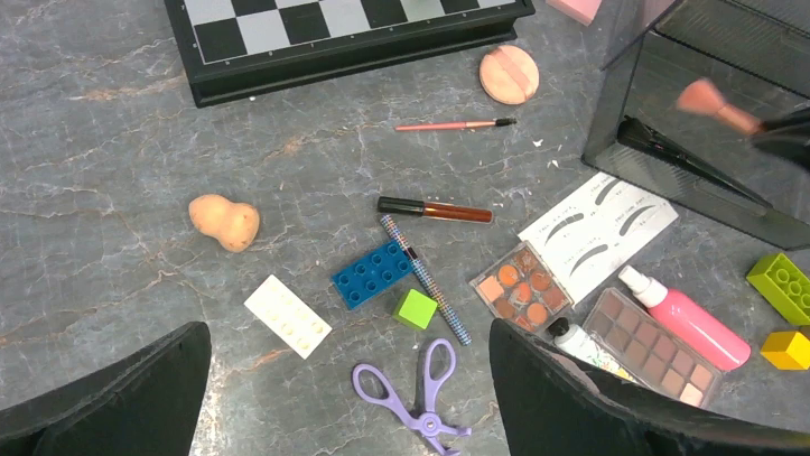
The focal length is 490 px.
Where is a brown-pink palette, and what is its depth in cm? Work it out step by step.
Position in the image: (650, 344)
Edge pixels: (595, 308), (707, 397)
Size in the image = sqrt((707 - 595)**2 + (397 - 308)**2) = 143 px
Physical size ~ 12.9 cm
Depth = focal length * physical size / size in the image = 490 * 12.9 / 143 = 44.2 cm
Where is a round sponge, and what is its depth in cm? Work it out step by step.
Position in the image: (509, 75)
Edge pixels: (480, 75), (538, 75)
Size in the image = 538 - 480 = 58 px
Physical size ~ 5.7 cm
Depth = focal length * physical size / size in the image = 490 * 5.7 / 58 = 48.2 cm
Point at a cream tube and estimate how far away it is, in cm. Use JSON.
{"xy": [583, 344], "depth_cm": 40.0}
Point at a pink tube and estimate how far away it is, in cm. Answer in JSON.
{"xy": [683, 314], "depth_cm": 41.4}
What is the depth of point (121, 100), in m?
0.403
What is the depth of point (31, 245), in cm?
37.0
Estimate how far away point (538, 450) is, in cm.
11.0
